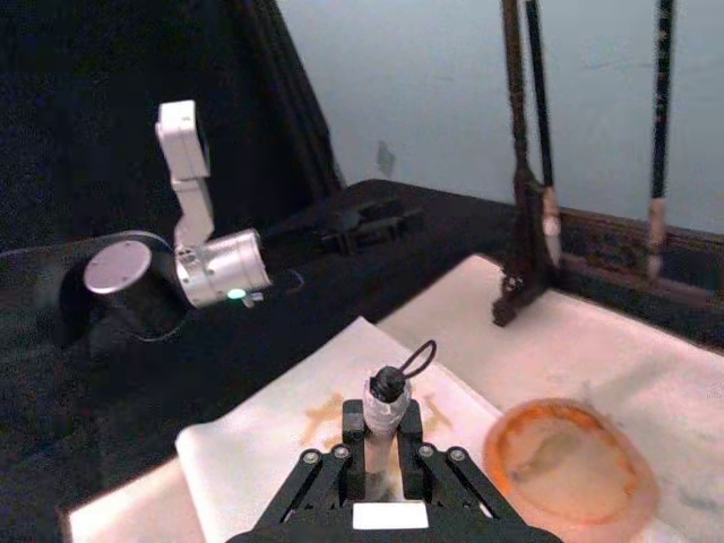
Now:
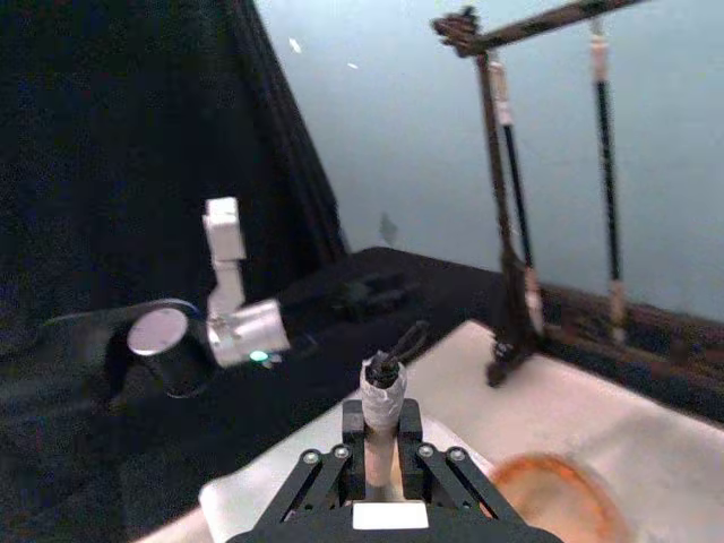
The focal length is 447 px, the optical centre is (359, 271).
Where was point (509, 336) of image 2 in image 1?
[520, 269]
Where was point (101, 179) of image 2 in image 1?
[62, 101]
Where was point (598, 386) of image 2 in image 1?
[621, 324]
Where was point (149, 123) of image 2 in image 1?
[114, 36]
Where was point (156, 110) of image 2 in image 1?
[120, 20]
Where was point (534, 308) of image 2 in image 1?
[551, 235]
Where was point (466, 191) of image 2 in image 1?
[473, 110]
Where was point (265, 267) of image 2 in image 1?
[253, 202]
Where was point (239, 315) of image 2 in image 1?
[211, 246]
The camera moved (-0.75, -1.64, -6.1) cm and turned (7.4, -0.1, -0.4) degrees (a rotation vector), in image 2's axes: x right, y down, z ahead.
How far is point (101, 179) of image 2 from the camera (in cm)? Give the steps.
Same point in image 1: (62, 101)
Lens distortion: small
With the camera's turn undone = (62, 101) rotated by (-7.4, 0.1, 0.4) degrees = (76, 163)
Disparity in x = 76 - 101 = -25 px
Pixels from centre = 76 - 359 = -283 px
Depth = (focal length × move right - pixels from centre × move ahead) / disparity = (447 × (-0.75) - (-283) × (-6.1)) / (-25) = (-335.25 - 1726.3) / (-25) = -2061.55 / (-25) = 82.5 cm
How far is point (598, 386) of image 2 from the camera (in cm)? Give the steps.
Same point in image 1: (621, 324)
Lens distortion: small
With the camera's turn undone = (621, 324) rotated by (-7.4, 0.1, 0.4) degrees = (628, 386)
Disparity in x = 628 - 598 = 30 px
Pixels from centre = 628 - 359 = 269 px
Depth = (focal length × move right - pixels from centre × move ahead) / disparity = (447 × (-0.75) - 269 × (-6.1)) / 30 = (-335.25 - (-1640.9)) / 30 = 1305.65 / 30 = 43.5 cm
